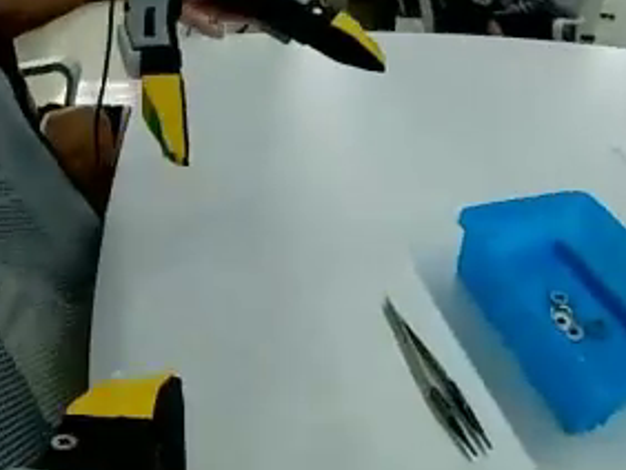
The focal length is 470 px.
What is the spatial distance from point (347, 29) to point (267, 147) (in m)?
0.196

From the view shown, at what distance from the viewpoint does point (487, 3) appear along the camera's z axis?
83.97 inches

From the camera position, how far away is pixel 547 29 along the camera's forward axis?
1918mm

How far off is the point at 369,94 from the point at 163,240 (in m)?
0.342

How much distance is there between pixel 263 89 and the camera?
1.886 ft

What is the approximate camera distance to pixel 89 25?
326.4cm

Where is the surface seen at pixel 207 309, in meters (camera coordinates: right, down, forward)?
(-0.072, 0.049, 0.306)

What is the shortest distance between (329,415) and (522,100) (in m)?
0.531

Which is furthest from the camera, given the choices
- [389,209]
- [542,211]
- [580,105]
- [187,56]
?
[187,56]

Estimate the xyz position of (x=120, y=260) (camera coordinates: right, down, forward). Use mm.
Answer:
(-148, 22, 336)

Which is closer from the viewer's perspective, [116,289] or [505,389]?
[505,389]

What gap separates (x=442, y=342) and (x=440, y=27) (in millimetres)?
2380

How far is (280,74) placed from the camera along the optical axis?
61.7 centimetres

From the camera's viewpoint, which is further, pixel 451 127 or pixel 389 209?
pixel 451 127

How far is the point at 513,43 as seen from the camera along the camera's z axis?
82.4 cm

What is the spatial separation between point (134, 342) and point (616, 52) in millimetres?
1136

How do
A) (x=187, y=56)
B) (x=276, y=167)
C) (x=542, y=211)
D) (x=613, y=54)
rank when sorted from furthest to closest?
1. (x=613, y=54)
2. (x=187, y=56)
3. (x=276, y=167)
4. (x=542, y=211)

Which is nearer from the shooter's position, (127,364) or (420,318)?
(127,364)

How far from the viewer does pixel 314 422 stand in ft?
0.801

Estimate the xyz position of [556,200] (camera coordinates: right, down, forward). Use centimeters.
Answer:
(18.4, -2.4, 32.2)

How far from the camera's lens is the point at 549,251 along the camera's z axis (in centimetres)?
34.1

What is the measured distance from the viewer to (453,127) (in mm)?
513

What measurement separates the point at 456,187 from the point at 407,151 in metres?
0.072
